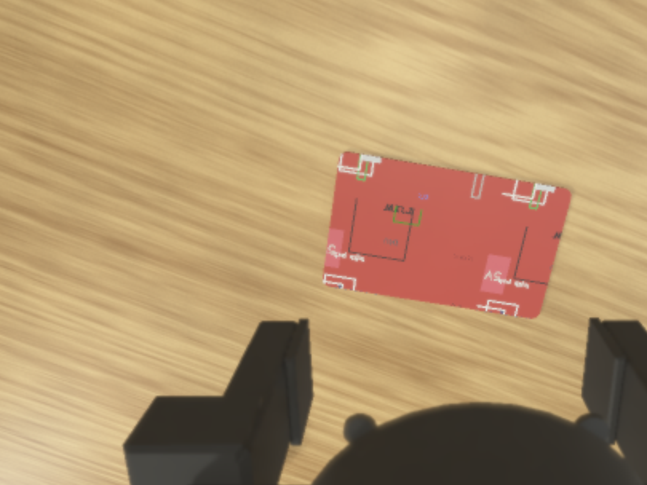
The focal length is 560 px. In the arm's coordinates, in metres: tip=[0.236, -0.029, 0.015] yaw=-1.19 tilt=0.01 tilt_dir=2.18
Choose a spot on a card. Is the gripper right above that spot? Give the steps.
Card: at (443, 235)
Where the gripper would land: (436, 244)
Error right in the image ≈ 0.002 m
Error up in the image ≈ 0.003 m
Image right, in the arm's axes = (cos(yaw), sin(yaw)) = (cos(-1.19), sin(-1.19)) = (0.372, -0.928)
Image up, in the arm's axes = (-sin(yaw), cos(yaw)) = (0.928, 0.372)
Move = error right × image right + error up × image up = 0.002 × (0.372, -0.928) + 0.003 × (0.928, 0.372) = (0.004, -0.001) m
Goal = tip + move = (0.236, -0.029) + (0.004, -0.001) = (0.240, -0.030) m
Distance to move = √(0.004² + (-0.001)²) = 0.004 m
Lined up (within 0.02 m)? 0.004 < 0.02, so yes
